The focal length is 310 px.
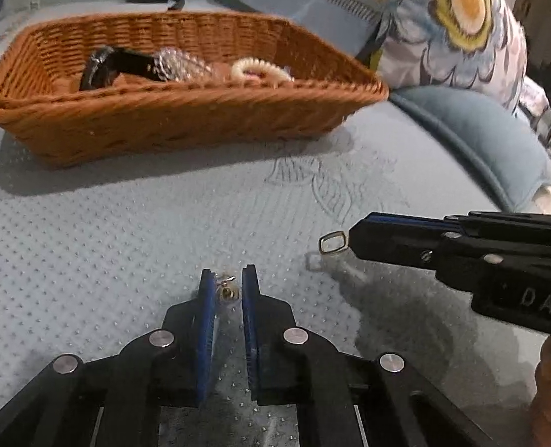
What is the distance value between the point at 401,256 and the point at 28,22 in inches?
31.82

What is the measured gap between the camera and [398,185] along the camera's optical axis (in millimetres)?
246

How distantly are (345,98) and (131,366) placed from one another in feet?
0.630

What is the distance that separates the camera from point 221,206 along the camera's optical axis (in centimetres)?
17.5

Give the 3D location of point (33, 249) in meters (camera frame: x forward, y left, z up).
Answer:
(0.120, 0.119, -0.016)

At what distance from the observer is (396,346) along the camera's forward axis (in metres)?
0.143

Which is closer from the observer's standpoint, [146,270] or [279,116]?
[146,270]

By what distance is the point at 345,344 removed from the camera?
13.7 centimetres

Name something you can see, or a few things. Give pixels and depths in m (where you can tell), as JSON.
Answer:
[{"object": "black watch", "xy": [110, 67], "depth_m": 0.167}, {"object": "small gold earring", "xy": [227, 290], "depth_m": 0.133}, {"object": "wicker basket", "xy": [179, 115]}]

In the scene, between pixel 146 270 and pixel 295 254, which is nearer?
pixel 146 270

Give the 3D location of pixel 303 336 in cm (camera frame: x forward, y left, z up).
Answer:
(8.1, -0.8, -3.1)

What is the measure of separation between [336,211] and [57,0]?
1.040 meters

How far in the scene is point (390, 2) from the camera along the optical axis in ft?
1.230

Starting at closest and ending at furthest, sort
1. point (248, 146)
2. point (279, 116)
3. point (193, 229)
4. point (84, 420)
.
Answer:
point (84, 420) < point (193, 229) < point (279, 116) < point (248, 146)

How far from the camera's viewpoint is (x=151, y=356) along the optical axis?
0.070m

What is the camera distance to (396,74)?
416mm

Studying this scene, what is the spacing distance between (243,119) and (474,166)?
35.4cm

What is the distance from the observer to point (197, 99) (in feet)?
0.465
